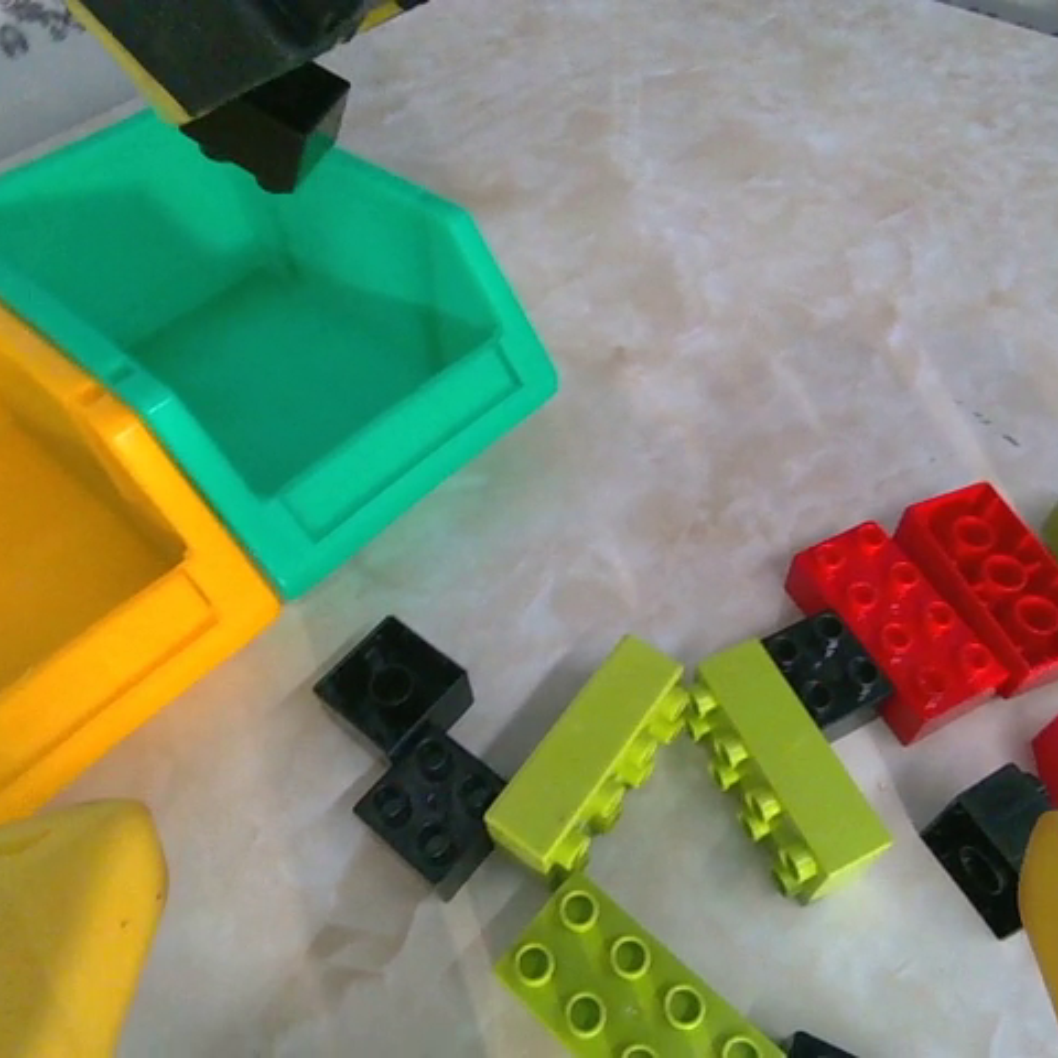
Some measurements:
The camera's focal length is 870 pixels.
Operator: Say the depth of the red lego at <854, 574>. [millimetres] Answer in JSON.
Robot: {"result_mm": 267}
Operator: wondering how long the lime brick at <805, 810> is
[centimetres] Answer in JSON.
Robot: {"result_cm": 6.2}
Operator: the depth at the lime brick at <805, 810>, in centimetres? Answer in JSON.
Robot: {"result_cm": 21.3}
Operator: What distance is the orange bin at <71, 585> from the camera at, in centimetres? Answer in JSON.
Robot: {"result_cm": 28.8}
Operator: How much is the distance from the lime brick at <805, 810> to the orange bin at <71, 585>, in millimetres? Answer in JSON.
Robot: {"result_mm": 243}
